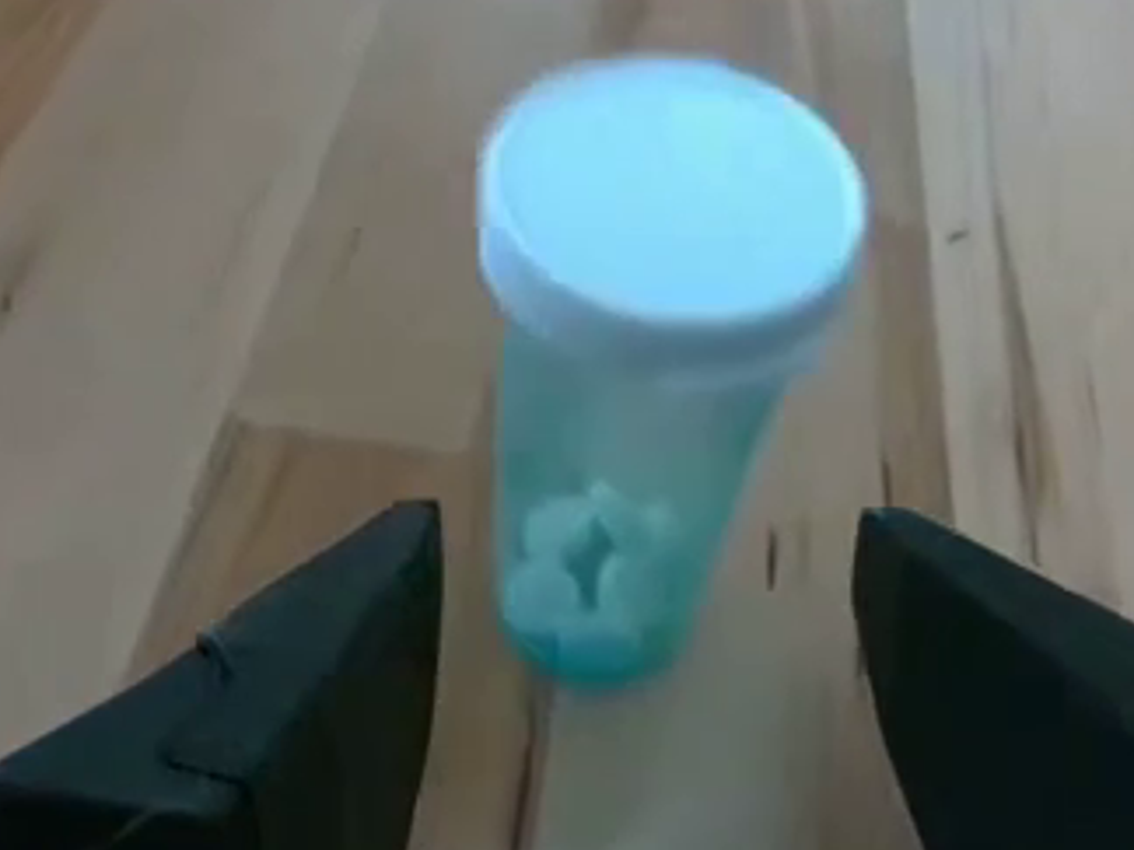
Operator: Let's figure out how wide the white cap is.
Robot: 0.026 m
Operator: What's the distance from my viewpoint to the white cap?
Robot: 0.076 m
